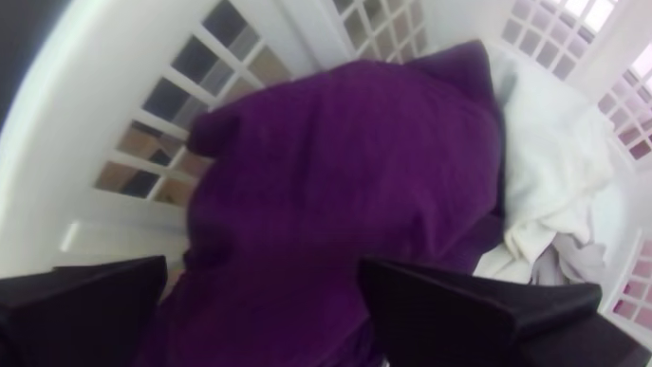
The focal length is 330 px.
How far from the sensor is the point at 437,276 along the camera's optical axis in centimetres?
7.6

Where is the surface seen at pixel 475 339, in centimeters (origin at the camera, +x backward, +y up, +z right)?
(-5.6, -3.1, 3.2)

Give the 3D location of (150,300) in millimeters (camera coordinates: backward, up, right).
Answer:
(-87, -37, -53)

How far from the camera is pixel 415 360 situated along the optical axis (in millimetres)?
77

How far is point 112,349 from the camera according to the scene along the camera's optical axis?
0.063m

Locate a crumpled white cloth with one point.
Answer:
(549, 158)

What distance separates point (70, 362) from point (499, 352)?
3.38 inches

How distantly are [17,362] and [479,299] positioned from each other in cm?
8.6

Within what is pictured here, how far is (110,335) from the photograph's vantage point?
6.2cm

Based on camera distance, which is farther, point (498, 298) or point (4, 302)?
point (498, 298)

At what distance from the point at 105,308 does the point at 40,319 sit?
2.4 centimetres

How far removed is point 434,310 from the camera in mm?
70

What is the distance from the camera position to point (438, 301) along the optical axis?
0.226 feet

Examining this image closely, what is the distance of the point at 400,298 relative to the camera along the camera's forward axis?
85mm

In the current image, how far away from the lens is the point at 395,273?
87 millimetres
